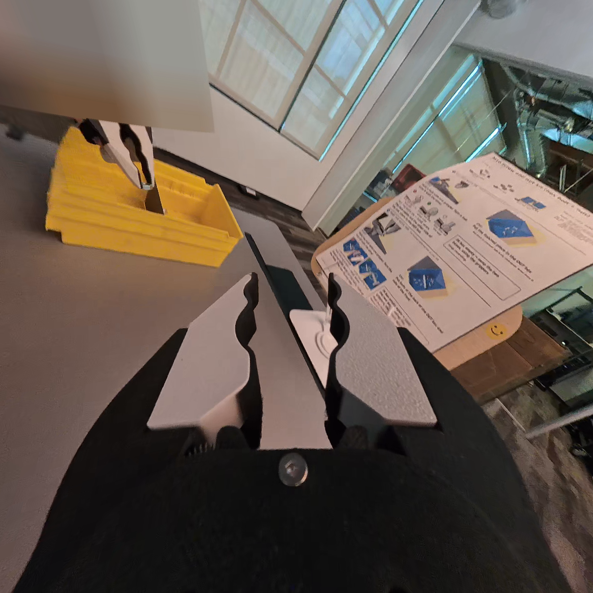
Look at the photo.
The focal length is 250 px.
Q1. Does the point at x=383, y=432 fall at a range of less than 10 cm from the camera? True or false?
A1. True

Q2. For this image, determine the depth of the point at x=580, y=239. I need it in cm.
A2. 37.4 cm

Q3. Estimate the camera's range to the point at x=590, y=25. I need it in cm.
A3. 187.6 cm

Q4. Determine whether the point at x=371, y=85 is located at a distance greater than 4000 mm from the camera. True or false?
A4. False

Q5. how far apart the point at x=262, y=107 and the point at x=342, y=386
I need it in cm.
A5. 330.1 cm

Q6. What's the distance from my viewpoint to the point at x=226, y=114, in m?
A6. 2.518 m

